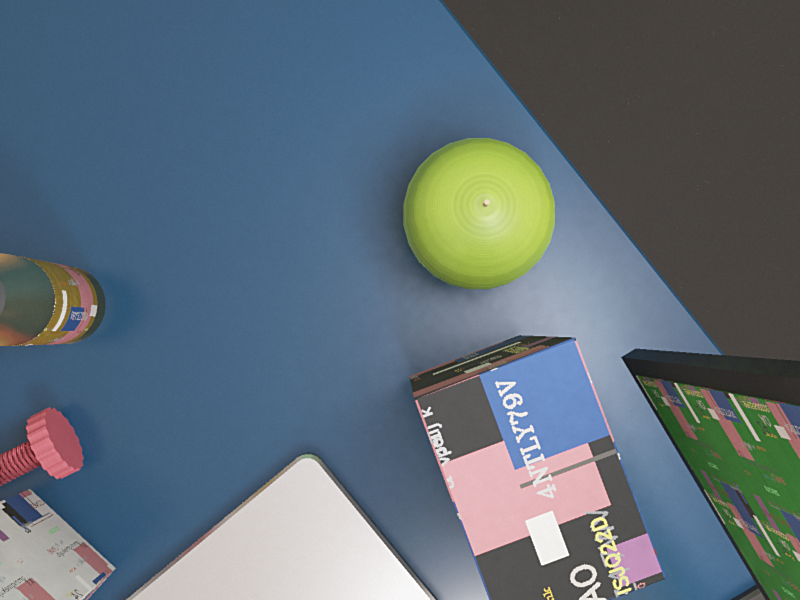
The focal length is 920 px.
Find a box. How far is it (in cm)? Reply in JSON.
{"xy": [536, 473], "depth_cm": 36.2}
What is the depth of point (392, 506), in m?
0.530
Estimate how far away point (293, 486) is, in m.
0.519
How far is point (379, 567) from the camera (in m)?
0.517
